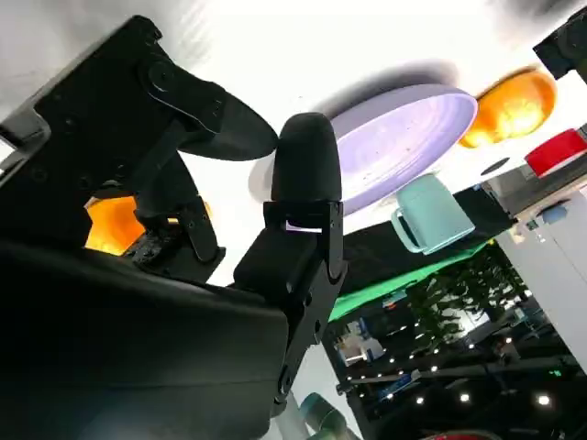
What is the distance between the camera and the teal mug at x=431, y=214? Roughly is fine. 48 cm
What's the camera depth reading for the plate at x=404, y=138? Roughly is fine. 34 cm
What's the straight distance from the plate at x=404, y=138 over to the teal mug at x=431, y=214? Roughly is fine. 18 cm
How much distance separates the camera from the spot at pixel x=375, y=68? Roughly is fine. 22 cm
Which is closer: the spot at pixel x=447, y=371, the spot at pixel x=243, y=88? The spot at pixel x=243, y=88
The spot at pixel x=424, y=169 — depth? Roughly is fine. 37 cm
What's the range from the camera to the spot at pixel x=459, y=359? Roughly is fine. 375 cm
